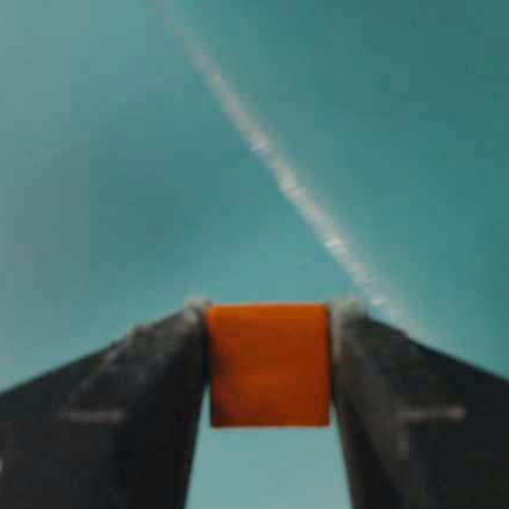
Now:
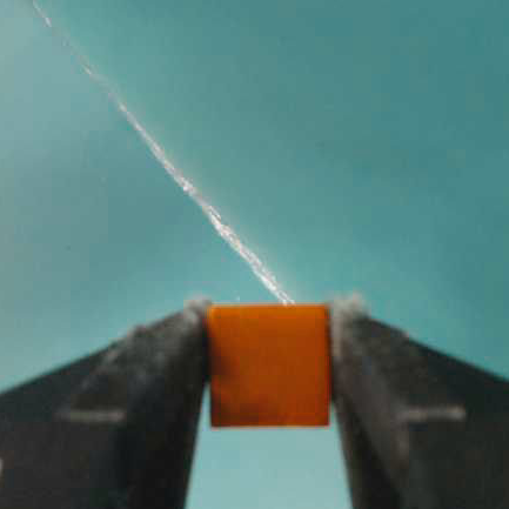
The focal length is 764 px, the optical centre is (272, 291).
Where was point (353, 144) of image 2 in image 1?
[429, 112]
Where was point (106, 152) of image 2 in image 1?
[175, 110]
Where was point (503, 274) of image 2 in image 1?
out of view
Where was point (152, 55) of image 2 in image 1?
[226, 14]
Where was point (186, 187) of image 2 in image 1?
[254, 149]
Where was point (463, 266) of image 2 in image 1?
out of view
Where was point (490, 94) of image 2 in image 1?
out of view
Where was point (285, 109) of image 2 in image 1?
[360, 74]
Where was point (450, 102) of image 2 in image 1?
out of view
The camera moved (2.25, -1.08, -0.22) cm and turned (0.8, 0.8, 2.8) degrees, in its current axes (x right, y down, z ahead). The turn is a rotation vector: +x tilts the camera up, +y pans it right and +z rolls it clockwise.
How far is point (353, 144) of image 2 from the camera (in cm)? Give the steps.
Same point in image 1: (429, 112)
Lens distortion: small
Without the rotation = (429, 112) rotated by (-0.8, -0.8, -2.8) degrees = (409, 117)
Disparity in x = 409 - 353 = 56 px
Pixels from centre = 409 - 272 = 137 px
Depth = (focal length × move right - pixels from centre × move ahead) / disparity = (764 × 2.25 - 137 × (-0.22)) / 56 = (1719 - (-30.14)) / 56 = 1749.14 / 56 = 31.2 cm
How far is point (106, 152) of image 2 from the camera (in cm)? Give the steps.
Same point in image 1: (175, 110)
Lens distortion: small
Without the rotation = (175, 110) rotated by (-0.8, -0.8, -2.8) degrees = (156, 126)
Disparity in x = 156 - 106 = 50 px
Pixels from centre = 156 - 272 = -116 px
Depth = (focal length × move right - pixels from centre × move ahead) / disparity = (764 × 2.25 - (-116) × (-0.22)) / 50 = (1719 - 25.52) / 50 = 1693.48 / 50 = 33.9 cm
